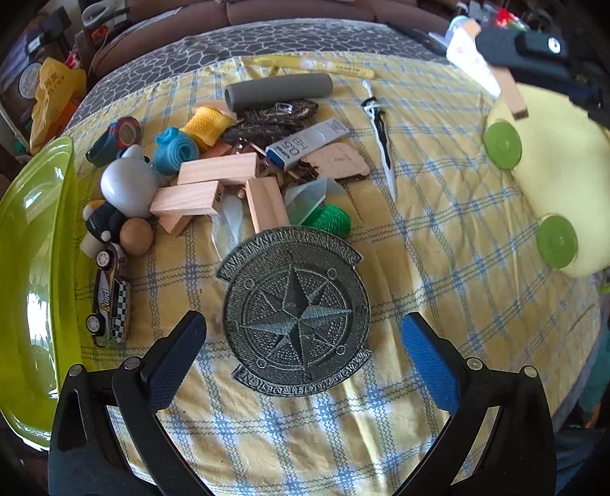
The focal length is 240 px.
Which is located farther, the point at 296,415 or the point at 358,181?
the point at 358,181

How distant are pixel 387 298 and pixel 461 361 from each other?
6.4 cm

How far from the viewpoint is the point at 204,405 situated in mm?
101

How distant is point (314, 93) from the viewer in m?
0.188

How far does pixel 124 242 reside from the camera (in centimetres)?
11.5

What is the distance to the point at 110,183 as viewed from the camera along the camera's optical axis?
10.7 centimetres

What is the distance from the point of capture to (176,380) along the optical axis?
0.070 m

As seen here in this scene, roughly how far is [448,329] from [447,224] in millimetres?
76

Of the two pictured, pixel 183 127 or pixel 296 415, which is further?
pixel 183 127

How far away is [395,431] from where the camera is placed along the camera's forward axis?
0.311 feet

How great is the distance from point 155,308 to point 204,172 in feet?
0.286

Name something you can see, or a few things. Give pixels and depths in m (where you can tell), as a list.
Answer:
- lead box (305, 143): 0.153 m
- yellow pen (317, 65): 0.217 m
- toy car (108, 301): 0.098 m
- lime green bin (30, 290)
- grey tube (278, 90): 0.171 m
- small dagger (381, 141): 0.177 m

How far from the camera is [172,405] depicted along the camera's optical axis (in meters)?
0.098

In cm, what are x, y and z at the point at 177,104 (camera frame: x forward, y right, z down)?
(19.5, -13.6, -15.3)

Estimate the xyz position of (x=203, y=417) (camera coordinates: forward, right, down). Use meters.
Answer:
(0.098, -0.056, 0.096)

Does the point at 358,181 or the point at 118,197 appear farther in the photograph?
the point at 358,181

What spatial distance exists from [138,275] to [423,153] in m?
0.243

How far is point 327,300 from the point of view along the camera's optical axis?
0.350ft
